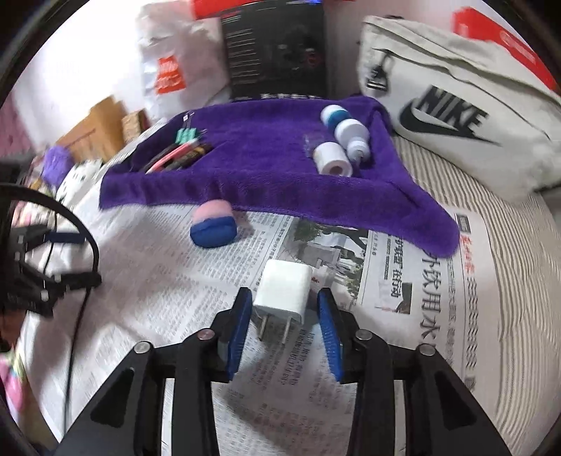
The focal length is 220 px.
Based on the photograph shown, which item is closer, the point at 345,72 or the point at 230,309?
the point at 230,309

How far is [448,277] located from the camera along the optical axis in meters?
0.119

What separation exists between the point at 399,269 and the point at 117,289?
0.220 metres

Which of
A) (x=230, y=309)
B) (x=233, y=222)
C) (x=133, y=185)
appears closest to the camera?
(x=230, y=309)

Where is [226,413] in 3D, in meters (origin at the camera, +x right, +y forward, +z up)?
(-0.031, 0.083, -0.092)

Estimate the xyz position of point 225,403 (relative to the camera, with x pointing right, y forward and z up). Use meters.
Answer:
(-0.032, 0.087, -0.087)

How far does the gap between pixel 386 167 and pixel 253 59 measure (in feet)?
1.164

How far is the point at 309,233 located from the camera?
161 millimetres

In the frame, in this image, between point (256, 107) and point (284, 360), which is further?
point (256, 107)

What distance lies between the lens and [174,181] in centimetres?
17.2

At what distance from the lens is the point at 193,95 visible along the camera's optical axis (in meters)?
0.348

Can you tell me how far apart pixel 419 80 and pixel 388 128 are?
0.291 feet

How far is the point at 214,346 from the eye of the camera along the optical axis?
0.072 m

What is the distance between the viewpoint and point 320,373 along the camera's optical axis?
97 mm

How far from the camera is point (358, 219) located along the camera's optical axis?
15.2cm

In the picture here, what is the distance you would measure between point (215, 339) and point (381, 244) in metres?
0.126

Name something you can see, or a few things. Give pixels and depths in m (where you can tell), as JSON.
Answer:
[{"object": "white plug adapter", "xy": [284, 293], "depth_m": 0.105}, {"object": "purple towel", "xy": [266, 189], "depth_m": 0.155}, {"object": "striped sheet", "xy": [508, 280]}, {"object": "grey Nike bag", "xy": [455, 116]}]

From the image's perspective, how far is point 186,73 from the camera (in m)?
0.294
